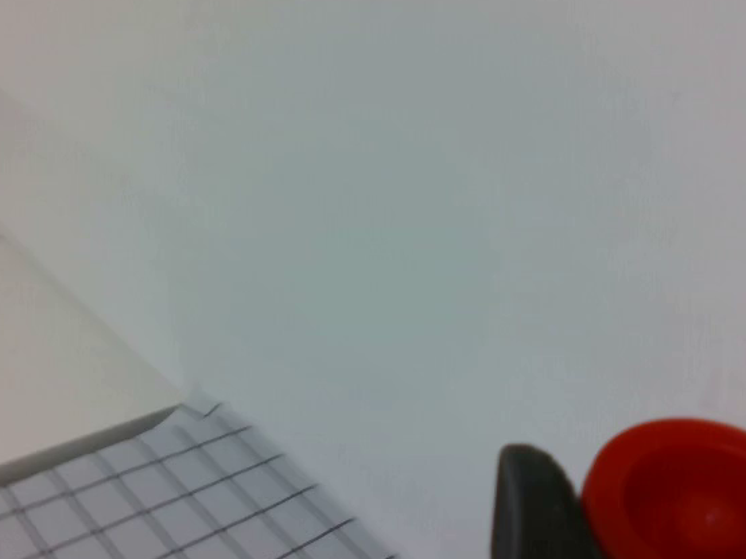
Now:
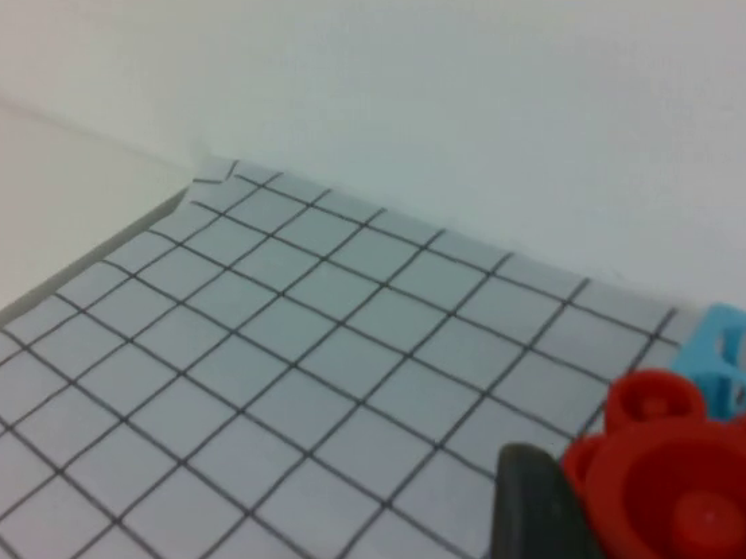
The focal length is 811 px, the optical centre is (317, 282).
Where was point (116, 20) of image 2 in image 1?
[172, 273]
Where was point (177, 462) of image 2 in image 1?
out of view
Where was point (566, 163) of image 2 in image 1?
[447, 510]
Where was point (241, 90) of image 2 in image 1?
[243, 359]
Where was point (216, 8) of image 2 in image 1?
[247, 302]
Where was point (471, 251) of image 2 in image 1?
[367, 544]
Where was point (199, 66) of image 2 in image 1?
[220, 330]
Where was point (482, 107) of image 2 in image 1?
[404, 448]
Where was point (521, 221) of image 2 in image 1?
[408, 536]
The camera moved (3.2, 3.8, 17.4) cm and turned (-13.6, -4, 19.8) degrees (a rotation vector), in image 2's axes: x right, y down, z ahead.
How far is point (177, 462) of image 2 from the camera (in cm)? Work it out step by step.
In image 1: out of view, so can't triangulate
Estimated depth ≈ 40.2 cm
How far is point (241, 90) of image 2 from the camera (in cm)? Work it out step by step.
In image 1: (243, 359)
Lens distortion: small
With the camera's turn undone = (243, 359) rotated by (13.6, 4, -19.8) degrees = (296, 180)
Parallax in y = 180 - 90 = 90 px
Pixels from centre = 180 - 282 = -102 px
Depth = (focal length * move down - pixels from centre * move ahead) / parallax = (811 * 3.8 - (-102) * 17.4) / 90 = (3081.8 - (-1774.8)) / 90 = 4856.6 / 90 = 54.0 cm
